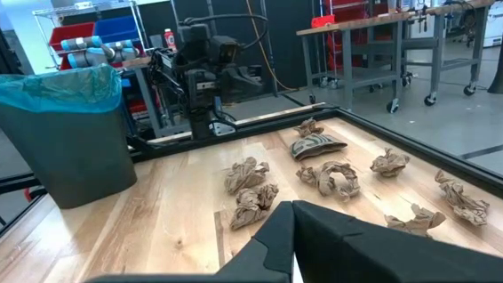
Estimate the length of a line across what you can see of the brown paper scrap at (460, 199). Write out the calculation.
True size ≈ 6.7 cm
Opposite edges: (440, 185), (486, 219)
Apparent size = √((486 - 440)² + (219 - 185)²) = 57 px
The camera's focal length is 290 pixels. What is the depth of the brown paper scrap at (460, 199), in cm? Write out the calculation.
Depth = focal length · true size / apparent size = 290 · 6.7 / 57 = 34.1 cm
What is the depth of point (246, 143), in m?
0.715
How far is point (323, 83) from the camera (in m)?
4.857
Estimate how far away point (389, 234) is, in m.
0.063
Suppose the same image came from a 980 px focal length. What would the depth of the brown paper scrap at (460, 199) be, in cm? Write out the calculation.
Depth = focal length · true size / apparent size = 980 · 6.7 / 57 = 115.2 cm
